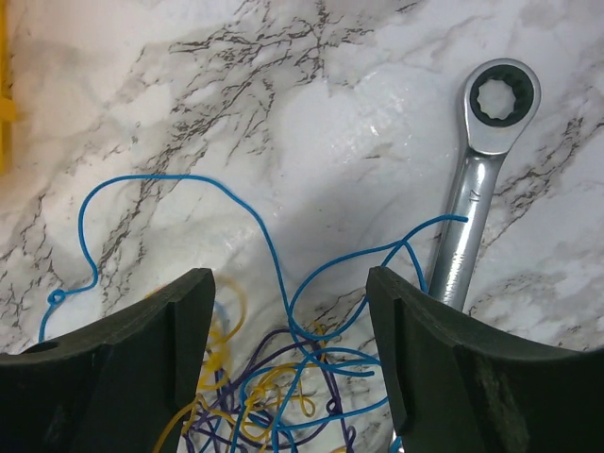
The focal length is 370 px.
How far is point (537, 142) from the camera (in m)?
0.17
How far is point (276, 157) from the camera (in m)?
0.18
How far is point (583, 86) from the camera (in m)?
0.16
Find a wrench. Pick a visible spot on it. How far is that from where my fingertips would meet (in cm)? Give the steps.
Where the fingertips would meet: pixel (289, 277), depth ≈ 14.9 cm
Wrench: pixel (489, 137), depth ≈ 15.9 cm
Forward = object depth - fingertip depth = 15.9 - 14.9 = 1.0 cm
Right of the fingertips ≈ 8.6 cm
Down from the fingertips ≈ -5.9 cm
Total distance = sqrt(forward^2 + right^2 + down^2) = sqrt(1.0^2 + 8.6^2 + (-5.9)^2) = 10.5 cm
